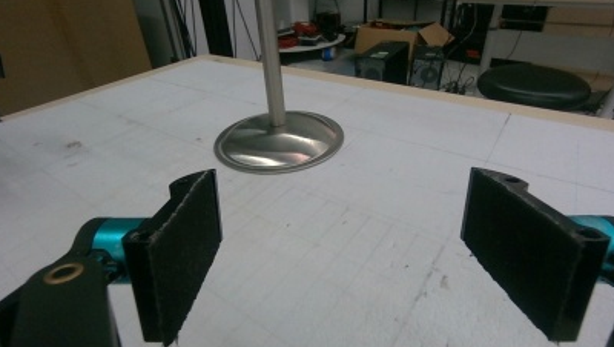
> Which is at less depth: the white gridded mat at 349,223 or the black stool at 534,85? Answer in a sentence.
Between the black stool at 534,85 and the white gridded mat at 349,223, the nearer to the camera turns out to be the white gridded mat.
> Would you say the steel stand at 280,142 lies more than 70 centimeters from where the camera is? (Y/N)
N
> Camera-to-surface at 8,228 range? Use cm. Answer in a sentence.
The range from the camera to the surface at 8,228 is 28.1 centimeters.
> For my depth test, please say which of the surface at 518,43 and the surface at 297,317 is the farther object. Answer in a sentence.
Of the surface at 518,43 and the surface at 297,317, the one with the larger depth is the surface at 518,43.
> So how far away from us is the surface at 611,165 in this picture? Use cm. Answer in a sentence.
From the viewpoint of this photo, the surface at 611,165 is 30.5 centimeters away.
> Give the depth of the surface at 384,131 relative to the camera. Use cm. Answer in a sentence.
The camera is separated from the surface at 384,131 by 38.7 centimeters.
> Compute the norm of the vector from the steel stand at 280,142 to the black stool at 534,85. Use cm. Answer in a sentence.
distance from the steel stand at 280,142 to the black stool at 534,85 is roughly 102.7 centimeters
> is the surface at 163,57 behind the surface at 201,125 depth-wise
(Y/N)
Y
